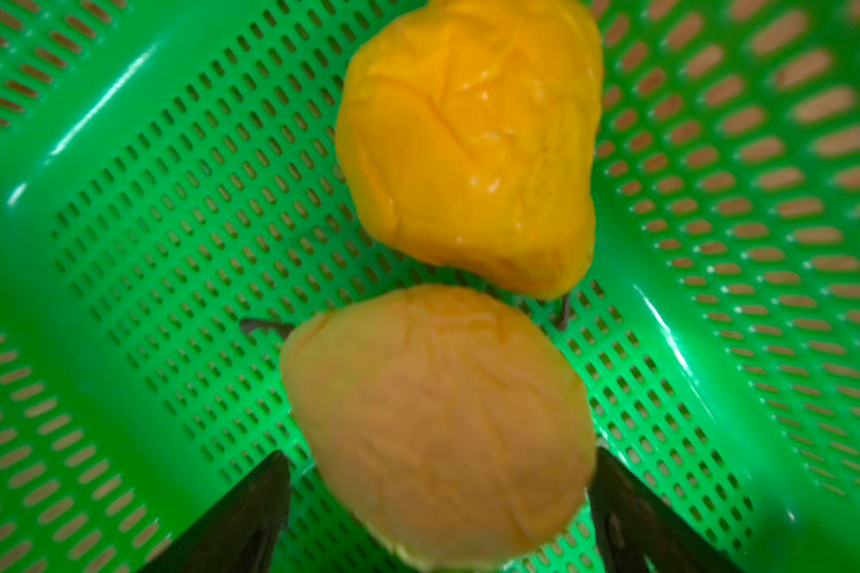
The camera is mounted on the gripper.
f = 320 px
From the fingertips, how would one move along the gripper's axes to arrive at the orange pear at (473, 144)?
Answer:
0.3 inches right, 3.2 inches up, 0.7 inches forward
Aligning with the pale pear at (438, 402). Lateral correction? Vertical correction?
Answer:
0.0 inches left, 1.3 inches up
